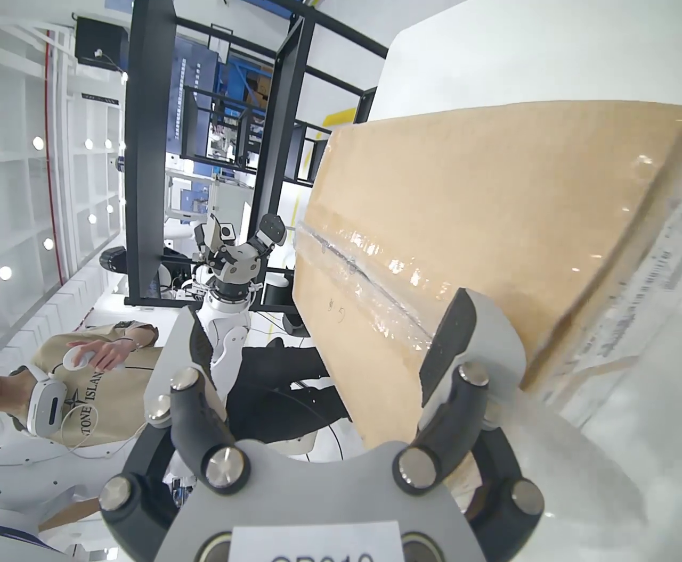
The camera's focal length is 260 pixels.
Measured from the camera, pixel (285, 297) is 135.6 cm away.
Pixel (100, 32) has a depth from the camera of 235.8 cm.
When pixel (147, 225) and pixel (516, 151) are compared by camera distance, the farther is pixel (147, 225).
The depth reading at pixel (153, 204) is 73.9 cm.
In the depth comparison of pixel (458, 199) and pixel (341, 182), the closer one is pixel (458, 199).
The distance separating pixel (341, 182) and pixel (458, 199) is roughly 15.9 cm.
